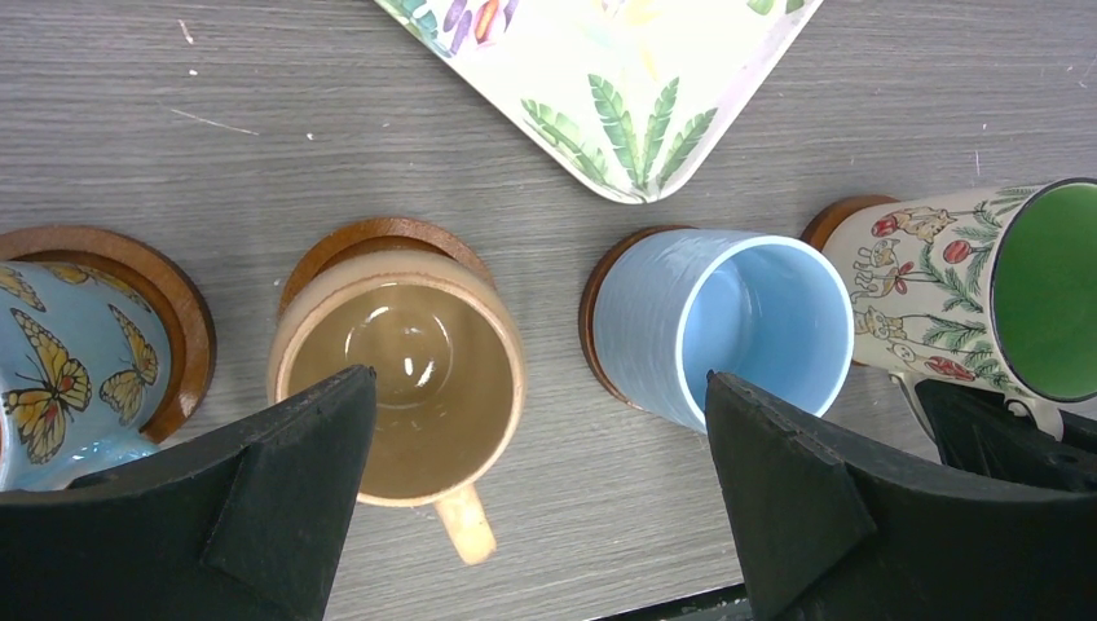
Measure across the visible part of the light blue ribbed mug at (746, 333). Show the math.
True span ≈ 13.3 cm
Endpoints: (580, 321), (852, 341)
Span in the image = sqrt((852 - 580)^2 + (341 - 321)^2) = 273 px
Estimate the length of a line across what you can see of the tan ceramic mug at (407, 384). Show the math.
True span ≈ 8.9 cm
Endpoints: (270, 358), (521, 407)
Span in the image = sqrt((521 - 270)^2 + (407 - 358)^2) = 256 px
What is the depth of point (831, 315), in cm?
25.5
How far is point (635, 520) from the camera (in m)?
0.34
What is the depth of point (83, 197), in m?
0.25
